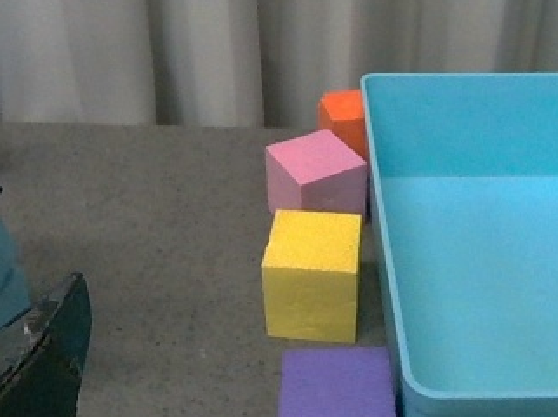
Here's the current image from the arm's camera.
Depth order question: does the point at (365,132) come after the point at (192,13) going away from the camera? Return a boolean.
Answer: false
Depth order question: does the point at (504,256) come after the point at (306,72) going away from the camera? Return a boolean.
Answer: false
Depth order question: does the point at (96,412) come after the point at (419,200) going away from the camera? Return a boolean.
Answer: false
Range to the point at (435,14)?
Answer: 672 mm
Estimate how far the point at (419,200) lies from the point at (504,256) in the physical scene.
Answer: 93 mm
